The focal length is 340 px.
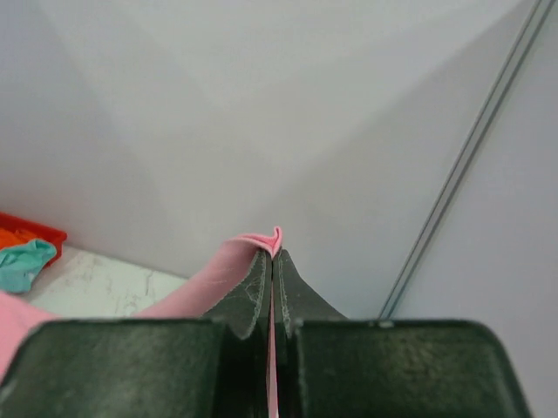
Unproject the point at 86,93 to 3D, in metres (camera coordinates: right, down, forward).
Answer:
(-0.454, -0.277, 0.804)

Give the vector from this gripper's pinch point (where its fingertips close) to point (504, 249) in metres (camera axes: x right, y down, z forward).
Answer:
(0.384, 0.046, 0.419)

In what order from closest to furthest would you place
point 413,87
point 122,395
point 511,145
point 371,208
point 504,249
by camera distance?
point 122,395 < point 504,249 < point 511,145 < point 413,87 < point 371,208

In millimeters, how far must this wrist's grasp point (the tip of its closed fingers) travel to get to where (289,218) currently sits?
728

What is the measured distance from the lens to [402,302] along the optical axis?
0.88 meters

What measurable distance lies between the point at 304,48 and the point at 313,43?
0.02 meters

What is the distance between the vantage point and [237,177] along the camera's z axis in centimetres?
84.6

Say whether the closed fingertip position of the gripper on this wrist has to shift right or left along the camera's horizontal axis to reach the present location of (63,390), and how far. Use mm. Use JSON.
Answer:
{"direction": "left", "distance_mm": 17}

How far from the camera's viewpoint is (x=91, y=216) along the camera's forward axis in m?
0.96

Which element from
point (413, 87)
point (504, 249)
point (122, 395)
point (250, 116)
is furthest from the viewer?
point (250, 116)

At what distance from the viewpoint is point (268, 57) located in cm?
71.7

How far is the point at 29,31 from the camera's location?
0.76 meters

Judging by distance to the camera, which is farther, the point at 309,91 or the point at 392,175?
the point at 392,175

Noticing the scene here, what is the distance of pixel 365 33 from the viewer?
0.67 m

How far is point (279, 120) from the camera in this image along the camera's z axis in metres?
0.77

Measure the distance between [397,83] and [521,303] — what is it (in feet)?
1.53

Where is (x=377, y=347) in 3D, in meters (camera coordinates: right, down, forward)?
(0.009, 0.013, 0.032)

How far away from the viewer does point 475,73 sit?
0.68m

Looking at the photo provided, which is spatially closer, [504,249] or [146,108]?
[504,249]

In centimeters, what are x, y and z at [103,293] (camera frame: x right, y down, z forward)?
(-45.8, 22.1, 89.0)

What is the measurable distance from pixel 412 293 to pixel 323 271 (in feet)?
0.77

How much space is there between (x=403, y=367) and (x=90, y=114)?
0.96 metres

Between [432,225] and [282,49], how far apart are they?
52.8 cm

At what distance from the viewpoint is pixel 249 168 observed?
2.730 ft

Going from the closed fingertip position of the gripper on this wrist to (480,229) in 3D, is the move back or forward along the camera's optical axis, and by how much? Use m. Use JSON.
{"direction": "forward", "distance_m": 0.495}

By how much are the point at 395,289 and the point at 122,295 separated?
728 mm

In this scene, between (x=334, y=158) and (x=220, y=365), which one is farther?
(x=334, y=158)
